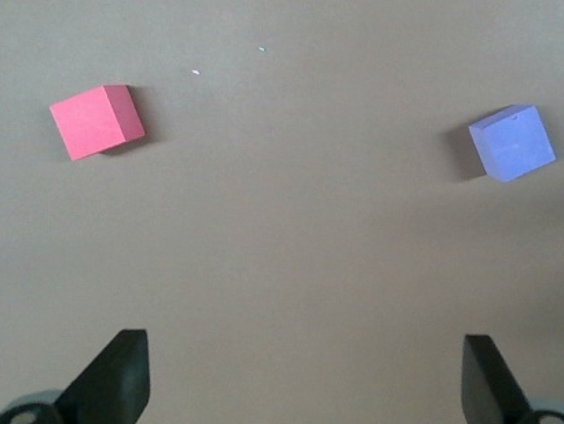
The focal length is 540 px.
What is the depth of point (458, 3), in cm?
57.6
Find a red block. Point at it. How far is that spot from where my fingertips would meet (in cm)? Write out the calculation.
Where the fingertips would meet: pixel (306, 361), depth: about 16.4 cm
Red block: pixel (96, 120), depth: about 53.1 cm
Forward = object depth - fingertip depth = 53.1 - 16.4 = 36.7 cm
Right of the fingertips: about -23.3 cm
Down from the fingertips: about -10.2 cm
Straight-line distance = sqrt(forward^2 + right^2 + down^2) = sqrt(36.7^2 + (-23.3)^2 + (-10.2)^2) = 44.7 cm
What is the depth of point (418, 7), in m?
0.577
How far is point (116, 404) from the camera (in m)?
0.129
